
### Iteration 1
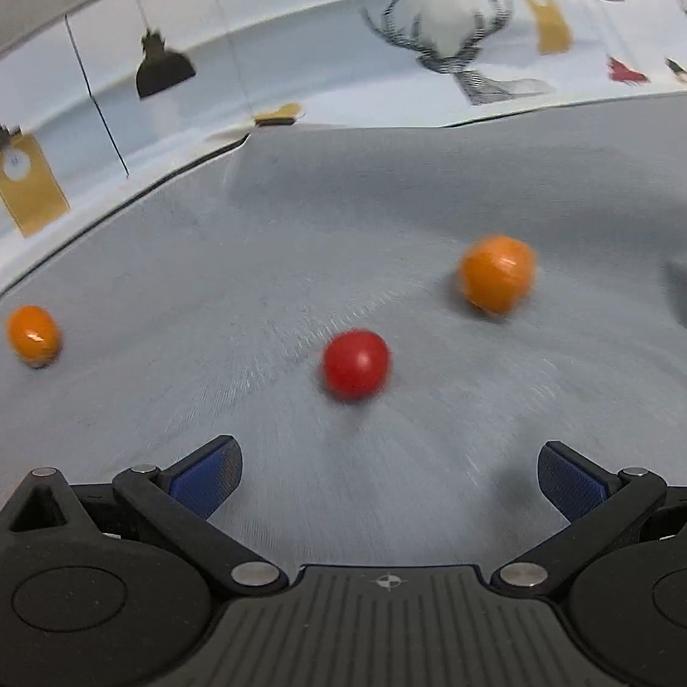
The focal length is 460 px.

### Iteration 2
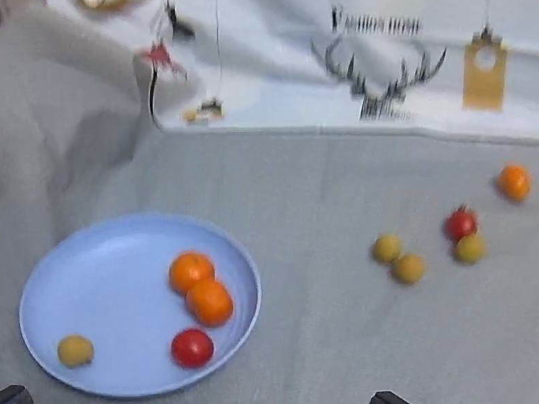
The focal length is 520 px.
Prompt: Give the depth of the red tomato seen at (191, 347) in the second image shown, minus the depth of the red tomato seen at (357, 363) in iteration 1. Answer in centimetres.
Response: 20.0 centimeters

